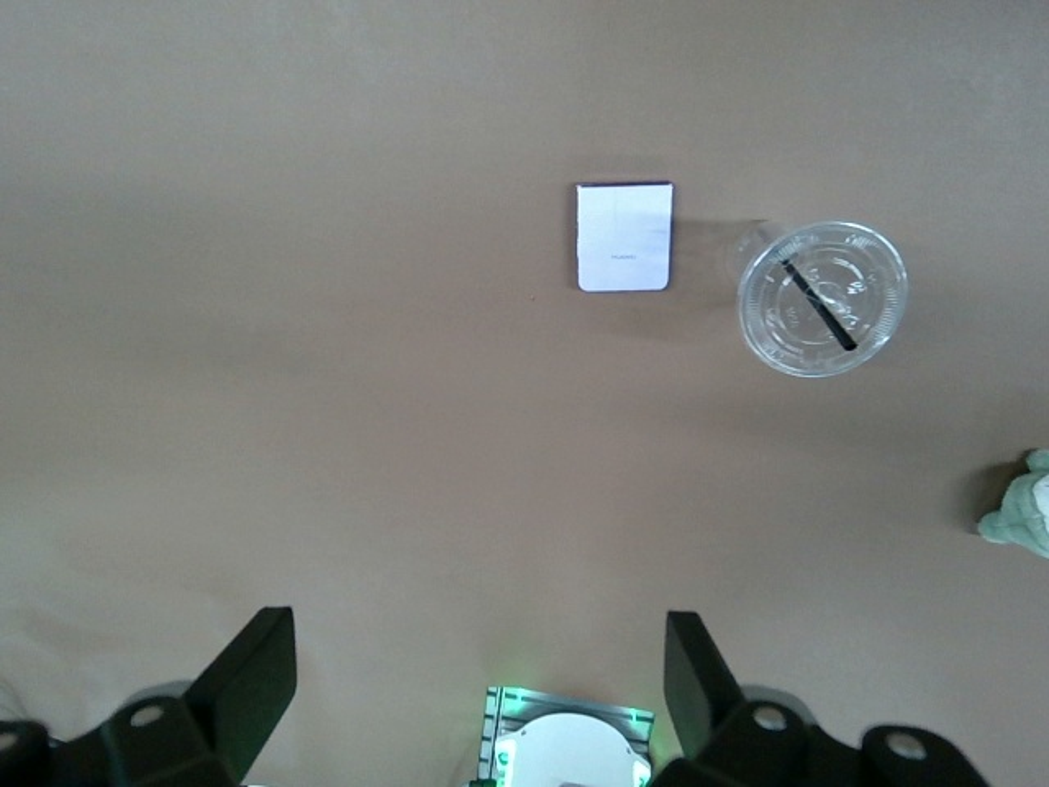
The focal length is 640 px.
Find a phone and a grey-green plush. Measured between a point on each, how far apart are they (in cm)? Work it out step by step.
Phone: pixel (623, 238), depth ≈ 51.0 cm
Grey-green plush: pixel (1025, 510), depth ≈ 52.8 cm
Offset in the image plane ≈ 40.8 cm
Depth offset = 52.8 − 51.0 = 1.8 cm
Straight-line distance = √(offset in the image plane² + depth offset²) = √(40.8² + 1.8²) = 40.8 cm
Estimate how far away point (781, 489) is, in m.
0.600
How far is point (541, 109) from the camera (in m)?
0.492
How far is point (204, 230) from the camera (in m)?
0.560
